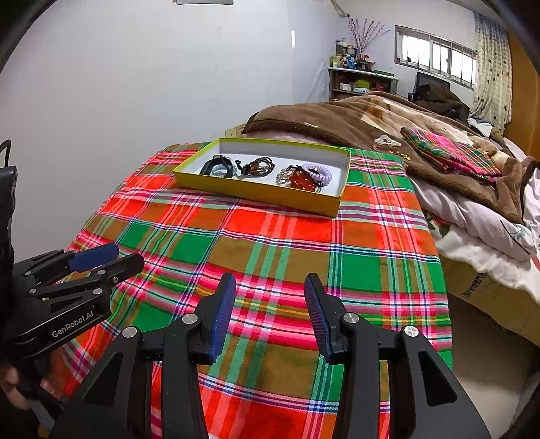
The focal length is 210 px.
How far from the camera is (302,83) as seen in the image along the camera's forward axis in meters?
1.506

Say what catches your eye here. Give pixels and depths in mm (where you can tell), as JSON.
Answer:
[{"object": "lilac coil hair tie", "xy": [319, 172]}, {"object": "red beaded bracelet", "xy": [304, 182]}, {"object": "dark beaded bracelet", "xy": [258, 166]}, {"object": "black band", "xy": [216, 166]}, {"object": "shallow yellow-green box", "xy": [257, 194], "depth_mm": 283}]

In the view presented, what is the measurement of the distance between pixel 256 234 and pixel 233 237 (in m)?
0.028

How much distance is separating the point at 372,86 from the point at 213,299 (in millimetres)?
2491

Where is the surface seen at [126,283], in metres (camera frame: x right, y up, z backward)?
(-0.171, -0.068, -0.202)

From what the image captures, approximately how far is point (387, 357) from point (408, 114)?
3.676 ft

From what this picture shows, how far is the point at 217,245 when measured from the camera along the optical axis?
0.236m

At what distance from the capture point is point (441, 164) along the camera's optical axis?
1.360 ft

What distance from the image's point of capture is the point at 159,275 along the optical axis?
0.212m

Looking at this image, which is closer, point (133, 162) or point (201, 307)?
point (201, 307)

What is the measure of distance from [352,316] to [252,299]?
0.124 m

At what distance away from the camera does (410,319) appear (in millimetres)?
148

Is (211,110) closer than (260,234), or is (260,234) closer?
(260,234)

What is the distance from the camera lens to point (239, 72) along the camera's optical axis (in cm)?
102.2

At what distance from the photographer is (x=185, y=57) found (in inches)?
28.60

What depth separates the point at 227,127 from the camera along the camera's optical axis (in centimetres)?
117.5

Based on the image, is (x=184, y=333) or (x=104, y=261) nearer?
(x=184, y=333)

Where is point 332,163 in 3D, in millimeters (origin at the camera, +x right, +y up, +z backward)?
(116, 114, -350)
